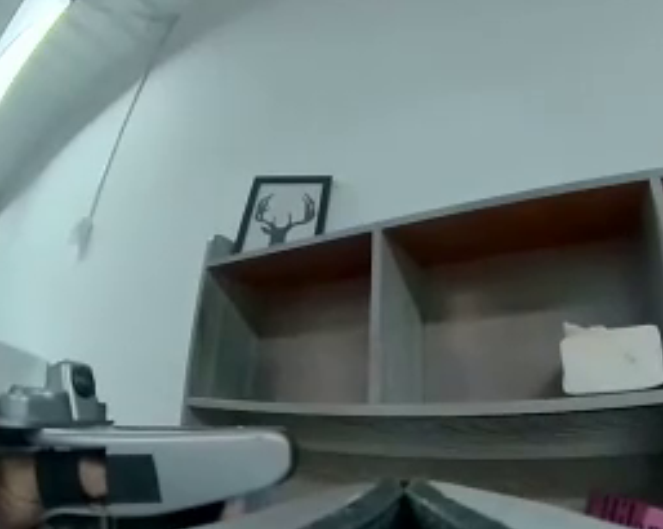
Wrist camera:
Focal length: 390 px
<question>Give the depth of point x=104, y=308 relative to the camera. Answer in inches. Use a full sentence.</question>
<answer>In this image, the depth of point x=104, y=308 is roughly 44 in.</answer>
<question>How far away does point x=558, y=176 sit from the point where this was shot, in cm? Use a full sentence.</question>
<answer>Seen from the camera, point x=558, y=176 lies at a depth of 49 cm.</answer>
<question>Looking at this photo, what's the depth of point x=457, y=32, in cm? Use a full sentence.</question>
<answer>In camera coordinates, point x=457, y=32 has a depth of 71 cm.</answer>
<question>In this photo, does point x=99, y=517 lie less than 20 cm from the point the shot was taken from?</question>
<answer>yes</answer>
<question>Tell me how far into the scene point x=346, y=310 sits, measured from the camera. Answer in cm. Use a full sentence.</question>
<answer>Measured from the camera, point x=346, y=310 is 60 cm away.</answer>
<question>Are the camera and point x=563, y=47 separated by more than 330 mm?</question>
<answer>yes</answer>
